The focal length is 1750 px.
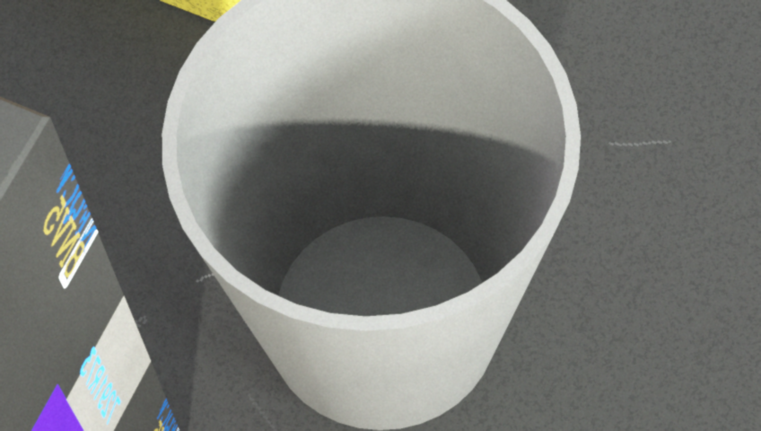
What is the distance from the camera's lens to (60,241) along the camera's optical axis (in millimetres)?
310

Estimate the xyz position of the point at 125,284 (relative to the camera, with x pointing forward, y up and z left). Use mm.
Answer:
(465, -18, 68)

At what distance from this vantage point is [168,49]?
1.624 feet

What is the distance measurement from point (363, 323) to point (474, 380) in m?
0.095

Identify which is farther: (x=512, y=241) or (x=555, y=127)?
(x=512, y=241)

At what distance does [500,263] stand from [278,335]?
0.273 feet

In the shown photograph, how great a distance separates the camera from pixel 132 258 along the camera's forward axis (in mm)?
468

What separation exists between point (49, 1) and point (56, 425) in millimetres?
191

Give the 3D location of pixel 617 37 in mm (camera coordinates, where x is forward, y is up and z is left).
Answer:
(493, 50, -67)

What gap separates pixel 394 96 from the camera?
16.57 inches

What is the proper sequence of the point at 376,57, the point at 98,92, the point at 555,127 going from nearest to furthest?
the point at 555,127, the point at 376,57, the point at 98,92

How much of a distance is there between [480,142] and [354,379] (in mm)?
68

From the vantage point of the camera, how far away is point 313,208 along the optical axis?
45.3 cm

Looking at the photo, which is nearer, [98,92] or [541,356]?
[541,356]

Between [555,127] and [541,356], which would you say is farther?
[541,356]

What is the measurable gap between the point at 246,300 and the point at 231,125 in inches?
2.22

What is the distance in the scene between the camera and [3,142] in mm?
282

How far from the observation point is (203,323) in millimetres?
460

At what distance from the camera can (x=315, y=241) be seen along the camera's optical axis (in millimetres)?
465

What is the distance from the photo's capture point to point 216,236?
391mm

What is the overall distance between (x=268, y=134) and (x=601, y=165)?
10.6 cm

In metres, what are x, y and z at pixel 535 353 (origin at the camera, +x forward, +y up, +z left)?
(0.454, -0.036, -0.040)

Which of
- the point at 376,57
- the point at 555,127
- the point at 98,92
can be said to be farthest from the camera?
the point at 98,92
